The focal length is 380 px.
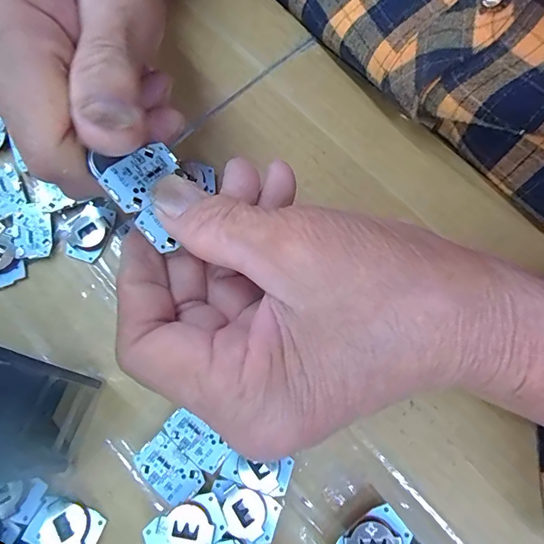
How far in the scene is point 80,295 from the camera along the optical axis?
0.19 meters

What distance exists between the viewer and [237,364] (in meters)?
0.10

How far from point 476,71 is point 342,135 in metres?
0.07

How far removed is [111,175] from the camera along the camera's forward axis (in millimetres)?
135

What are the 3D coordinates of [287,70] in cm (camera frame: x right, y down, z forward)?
(0.9, -12.1, 23.4)

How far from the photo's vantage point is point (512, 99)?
15.8 cm

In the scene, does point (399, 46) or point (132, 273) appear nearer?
point (132, 273)

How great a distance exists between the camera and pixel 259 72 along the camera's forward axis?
0.23 metres

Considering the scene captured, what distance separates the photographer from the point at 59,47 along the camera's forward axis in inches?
4.90

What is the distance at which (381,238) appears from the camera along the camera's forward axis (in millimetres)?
107

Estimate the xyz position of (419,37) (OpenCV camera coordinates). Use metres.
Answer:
(0.068, -0.108, 0.181)

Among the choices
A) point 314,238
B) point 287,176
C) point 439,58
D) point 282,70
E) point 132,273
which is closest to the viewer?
point 314,238

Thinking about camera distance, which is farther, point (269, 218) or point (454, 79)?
point (454, 79)

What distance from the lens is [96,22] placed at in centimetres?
12.6

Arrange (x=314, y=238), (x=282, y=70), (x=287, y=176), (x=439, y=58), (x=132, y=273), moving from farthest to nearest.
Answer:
(x=282, y=70) > (x=439, y=58) > (x=287, y=176) > (x=132, y=273) > (x=314, y=238)

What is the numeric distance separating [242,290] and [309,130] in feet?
0.40

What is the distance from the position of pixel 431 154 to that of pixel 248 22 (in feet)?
0.46

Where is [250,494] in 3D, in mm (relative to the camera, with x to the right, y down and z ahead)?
(-9, 92, 154)

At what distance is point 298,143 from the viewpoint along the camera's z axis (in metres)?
0.22

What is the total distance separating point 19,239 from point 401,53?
0.681 ft

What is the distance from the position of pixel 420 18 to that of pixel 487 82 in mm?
47

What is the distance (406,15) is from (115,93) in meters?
0.15

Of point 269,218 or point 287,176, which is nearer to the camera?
point 269,218
